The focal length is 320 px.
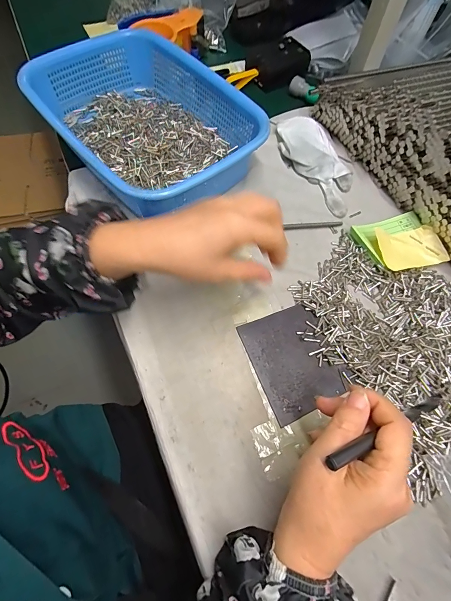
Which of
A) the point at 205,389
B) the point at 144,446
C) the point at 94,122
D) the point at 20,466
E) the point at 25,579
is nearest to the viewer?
the point at 25,579

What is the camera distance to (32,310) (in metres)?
0.287

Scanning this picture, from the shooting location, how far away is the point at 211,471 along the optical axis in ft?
0.906

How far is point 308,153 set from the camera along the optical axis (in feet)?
1.459

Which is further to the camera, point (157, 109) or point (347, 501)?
point (157, 109)

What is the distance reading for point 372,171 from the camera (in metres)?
0.444

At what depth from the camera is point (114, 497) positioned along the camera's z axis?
13.83 inches

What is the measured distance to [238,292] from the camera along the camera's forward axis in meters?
0.354

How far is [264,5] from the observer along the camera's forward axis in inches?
22.79

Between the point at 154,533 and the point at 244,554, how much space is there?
0.188 meters

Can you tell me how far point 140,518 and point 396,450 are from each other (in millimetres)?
293

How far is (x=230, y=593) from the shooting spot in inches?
7.99

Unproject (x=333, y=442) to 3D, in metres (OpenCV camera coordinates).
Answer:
(0.069, 0.091, 0.205)

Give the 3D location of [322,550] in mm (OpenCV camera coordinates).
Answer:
(59, 151, 193)

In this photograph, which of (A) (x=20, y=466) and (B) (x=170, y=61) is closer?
(A) (x=20, y=466)

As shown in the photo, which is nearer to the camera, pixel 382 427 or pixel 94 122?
pixel 382 427

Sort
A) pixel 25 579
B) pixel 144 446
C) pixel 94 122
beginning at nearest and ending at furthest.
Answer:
pixel 25 579 → pixel 144 446 → pixel 94 122

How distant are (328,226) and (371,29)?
268mm

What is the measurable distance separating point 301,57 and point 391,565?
65.2cm

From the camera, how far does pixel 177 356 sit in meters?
0.321

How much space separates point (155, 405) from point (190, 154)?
1.030ft

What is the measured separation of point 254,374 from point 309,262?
0.495 feet

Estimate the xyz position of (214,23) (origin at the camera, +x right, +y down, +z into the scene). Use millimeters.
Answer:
(-18, -485, 558)
